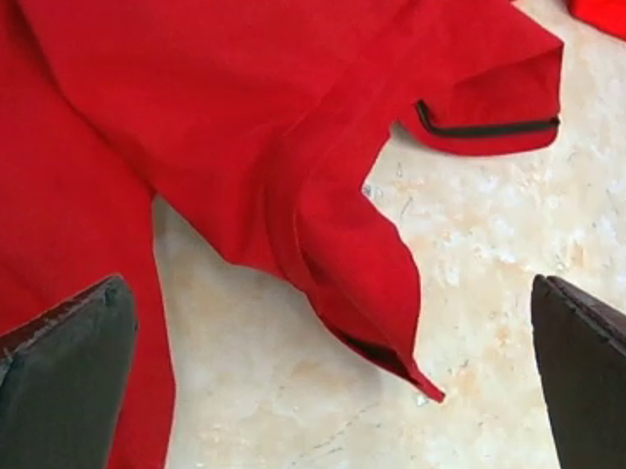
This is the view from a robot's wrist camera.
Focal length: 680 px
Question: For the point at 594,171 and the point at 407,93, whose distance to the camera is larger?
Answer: It would be the point at 594,171.

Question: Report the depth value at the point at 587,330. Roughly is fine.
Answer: About 12 cm from the camera.

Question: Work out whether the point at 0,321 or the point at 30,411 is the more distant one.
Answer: The point at 0,321 sits farther back.

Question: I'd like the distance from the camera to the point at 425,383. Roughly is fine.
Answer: Approximately 34 cm.

